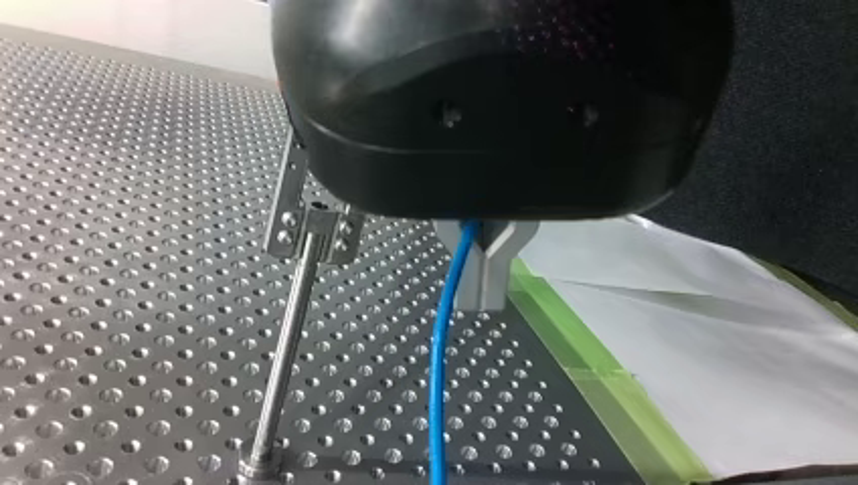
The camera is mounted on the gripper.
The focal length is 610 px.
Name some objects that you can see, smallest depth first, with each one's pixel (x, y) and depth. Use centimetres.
1. silver metal rod: [300, 292]; 22.1 cm
2. green tape: [638, 427]; 36.3 cm
3. white paper sheet: [747, 368]; 48.3 cm

